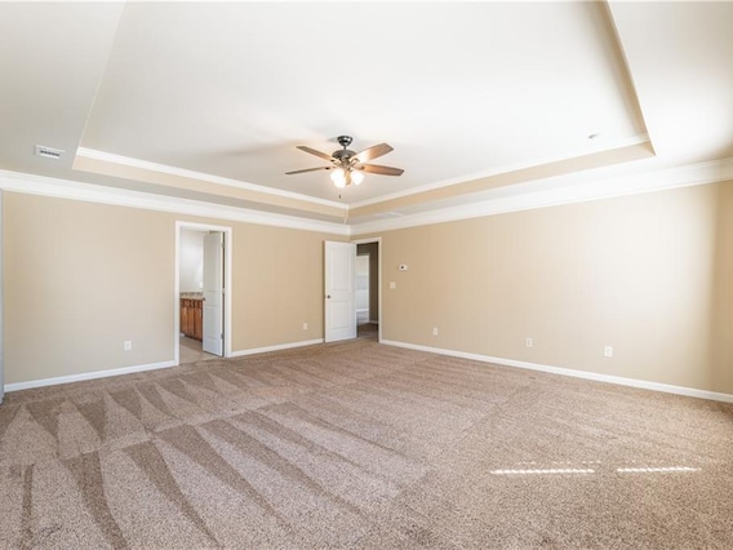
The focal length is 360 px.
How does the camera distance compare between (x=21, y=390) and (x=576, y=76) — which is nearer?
(x=576, y=76)

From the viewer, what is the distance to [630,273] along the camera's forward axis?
4300 millimetres

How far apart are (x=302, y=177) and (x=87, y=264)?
299 cm

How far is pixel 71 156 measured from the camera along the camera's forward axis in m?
3.51

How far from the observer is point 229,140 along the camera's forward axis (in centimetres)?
367

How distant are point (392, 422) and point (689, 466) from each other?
2115 mm

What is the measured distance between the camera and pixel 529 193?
494 cm

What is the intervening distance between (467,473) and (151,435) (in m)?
2.47

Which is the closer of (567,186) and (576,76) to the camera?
(576,76)

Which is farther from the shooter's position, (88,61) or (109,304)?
(109,304)

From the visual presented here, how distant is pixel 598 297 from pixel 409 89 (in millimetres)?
3565

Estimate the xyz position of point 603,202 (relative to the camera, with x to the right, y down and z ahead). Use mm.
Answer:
(2950, -911, 4480)

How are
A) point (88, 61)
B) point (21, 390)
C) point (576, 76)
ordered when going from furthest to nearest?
point (21, 390)
point (576, 76)
point (88, 61)

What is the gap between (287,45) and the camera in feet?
7.30

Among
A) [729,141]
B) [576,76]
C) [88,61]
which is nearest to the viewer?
[88,61]

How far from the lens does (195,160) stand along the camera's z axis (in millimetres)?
4280

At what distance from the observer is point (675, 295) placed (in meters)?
4.03

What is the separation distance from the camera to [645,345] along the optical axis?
4204 millimetres

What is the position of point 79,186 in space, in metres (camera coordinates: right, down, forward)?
(-3.61, -1.11, 4.40)

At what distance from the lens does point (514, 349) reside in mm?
5257

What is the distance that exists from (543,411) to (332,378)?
2.42 m

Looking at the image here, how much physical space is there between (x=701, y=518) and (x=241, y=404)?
3.50 metres

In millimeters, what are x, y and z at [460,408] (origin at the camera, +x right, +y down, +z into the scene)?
(930, 1332, 3560)
